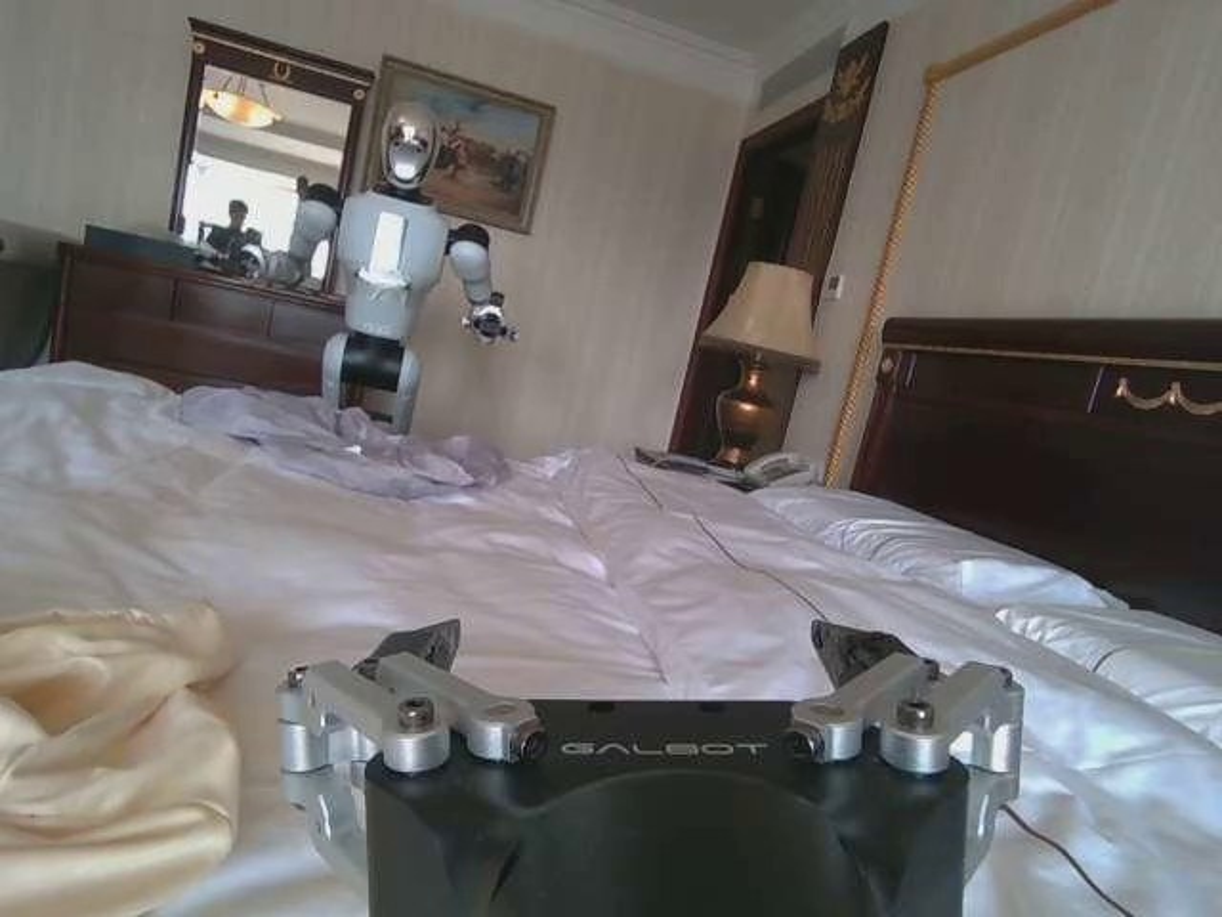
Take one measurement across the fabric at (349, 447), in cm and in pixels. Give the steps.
Actual size ≈ 61.1 cm
Edges: (182, 403), (493, 485)
Apparent size = √((493 − 182)² + (485 − 403)²) = 322 px
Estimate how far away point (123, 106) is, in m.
3.174
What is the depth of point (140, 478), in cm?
94.4
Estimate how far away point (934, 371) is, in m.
2.029
